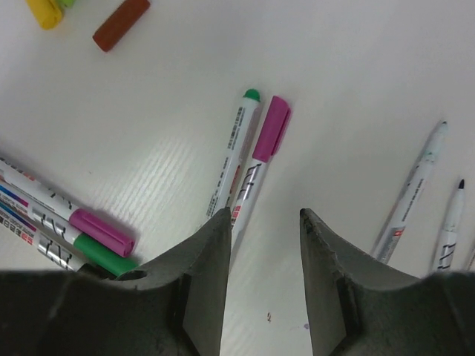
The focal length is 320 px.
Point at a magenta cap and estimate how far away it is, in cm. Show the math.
Location: (85, 222)
Opposite edges: (72, 213), (131, 251)
Apparent size = sqrt((131 - 72)^2 + (251 - 213)^2) = 70 px
Real size ≈ 4.3 cm
Depth = focal length * real size / apparent size = 320 * 4.3 / 70 = 19.7 cm
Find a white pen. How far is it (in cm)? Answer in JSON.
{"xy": [391, 233], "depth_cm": 21.5}
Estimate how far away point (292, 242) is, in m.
0.213
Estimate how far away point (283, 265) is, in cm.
21.4
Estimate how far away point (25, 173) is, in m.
0.201
